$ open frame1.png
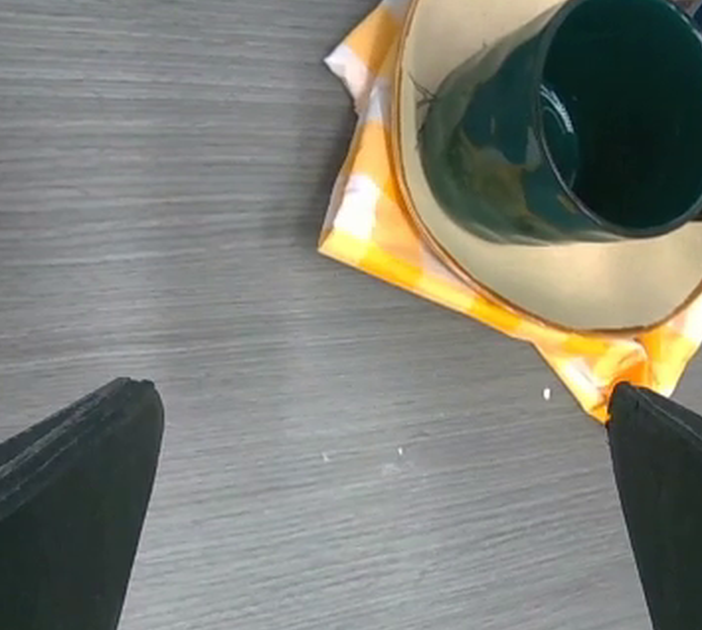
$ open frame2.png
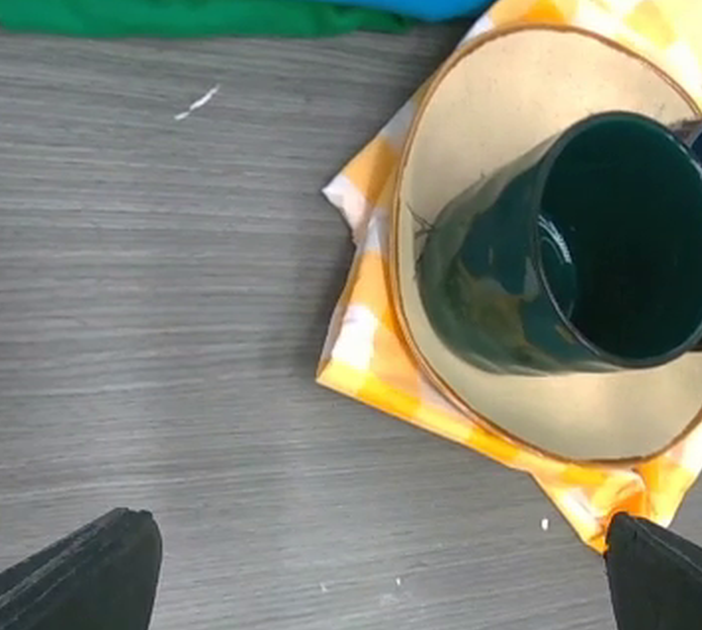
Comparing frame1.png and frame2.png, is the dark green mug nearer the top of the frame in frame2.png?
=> no
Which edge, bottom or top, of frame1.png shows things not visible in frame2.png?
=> bottom
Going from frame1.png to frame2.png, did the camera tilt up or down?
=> up
